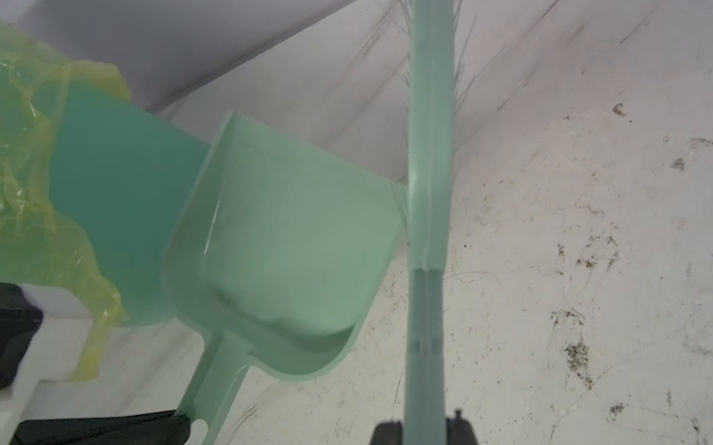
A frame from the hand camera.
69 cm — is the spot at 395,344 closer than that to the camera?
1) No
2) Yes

2

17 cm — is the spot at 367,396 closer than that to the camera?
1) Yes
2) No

2

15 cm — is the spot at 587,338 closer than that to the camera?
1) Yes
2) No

2

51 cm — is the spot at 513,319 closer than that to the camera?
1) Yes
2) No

1

